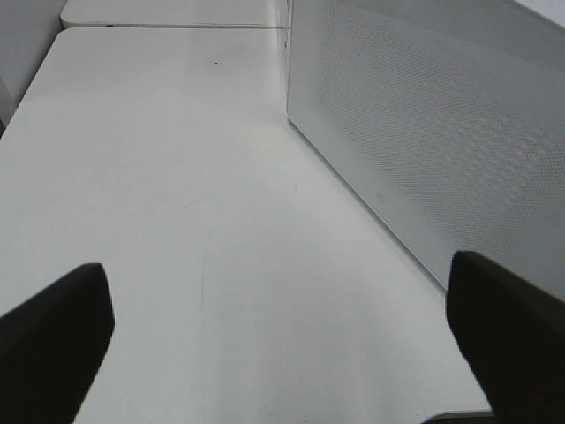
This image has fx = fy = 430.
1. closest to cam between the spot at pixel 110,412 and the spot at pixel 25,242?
the spot at pixel 110,412
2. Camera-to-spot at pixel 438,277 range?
0.395 metres
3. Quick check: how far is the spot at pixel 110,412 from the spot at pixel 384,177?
0.296 metres
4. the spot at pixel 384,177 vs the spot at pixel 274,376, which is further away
the spot at pixel 384,177
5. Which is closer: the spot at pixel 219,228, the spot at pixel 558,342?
the spot at pixel 558,342
